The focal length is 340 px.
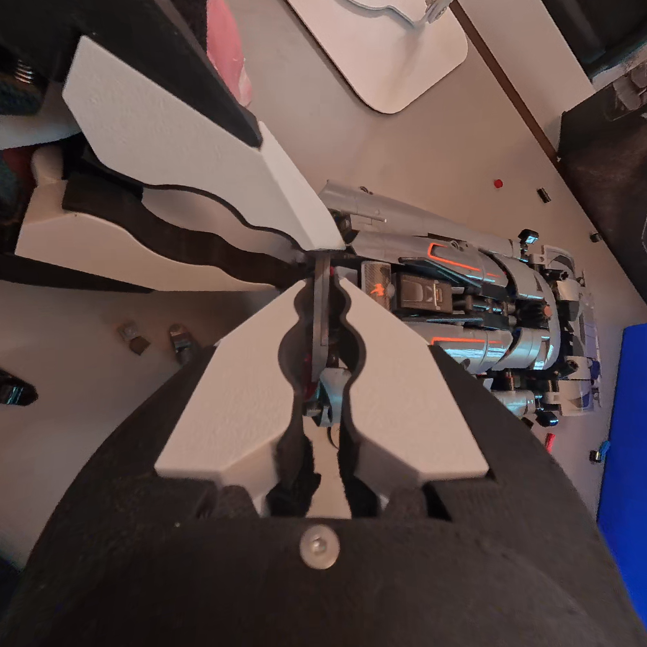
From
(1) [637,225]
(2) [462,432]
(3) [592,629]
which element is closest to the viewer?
(3) [592,629]

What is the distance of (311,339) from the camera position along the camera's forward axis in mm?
143

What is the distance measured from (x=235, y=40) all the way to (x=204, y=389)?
0.121m

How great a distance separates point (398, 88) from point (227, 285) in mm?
250

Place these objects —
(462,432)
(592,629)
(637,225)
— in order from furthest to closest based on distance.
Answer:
(637,225) → (462,432) → (592,629)

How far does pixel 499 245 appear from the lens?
0.214m

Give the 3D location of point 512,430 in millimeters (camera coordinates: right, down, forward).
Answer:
(40, 23, 72)

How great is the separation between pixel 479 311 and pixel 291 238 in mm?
109

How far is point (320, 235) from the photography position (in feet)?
0.414

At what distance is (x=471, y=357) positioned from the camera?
6.54 inches

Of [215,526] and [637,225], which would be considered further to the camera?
[637,225]

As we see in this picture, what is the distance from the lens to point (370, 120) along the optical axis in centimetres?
25.9

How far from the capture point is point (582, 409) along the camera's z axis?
0.235 m

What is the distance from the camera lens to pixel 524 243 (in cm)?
23.5

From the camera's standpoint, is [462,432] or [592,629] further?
[462,432]

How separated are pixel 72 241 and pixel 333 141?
0.197 meters

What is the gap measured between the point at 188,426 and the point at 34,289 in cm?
14.2

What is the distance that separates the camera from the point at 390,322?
10.4cm

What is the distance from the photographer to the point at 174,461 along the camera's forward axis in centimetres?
6.6

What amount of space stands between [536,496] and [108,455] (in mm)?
80

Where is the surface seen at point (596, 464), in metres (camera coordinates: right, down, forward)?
(0.255, 0.130, 0.318)

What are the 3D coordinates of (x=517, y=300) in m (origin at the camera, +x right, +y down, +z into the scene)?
(0.113, -0.014, 0.197)
